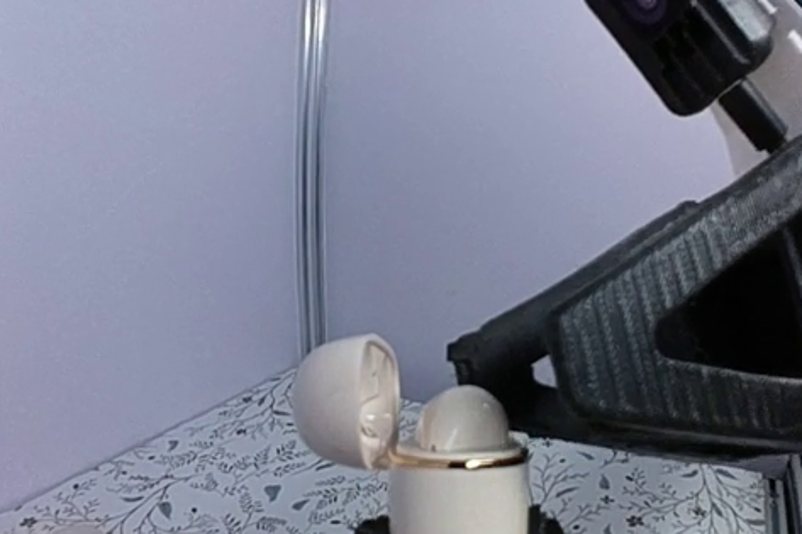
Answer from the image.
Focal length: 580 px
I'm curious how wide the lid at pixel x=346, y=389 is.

0.7 inches

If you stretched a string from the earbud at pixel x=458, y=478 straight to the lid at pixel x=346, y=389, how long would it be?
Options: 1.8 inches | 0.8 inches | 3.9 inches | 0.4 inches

0.8 inches

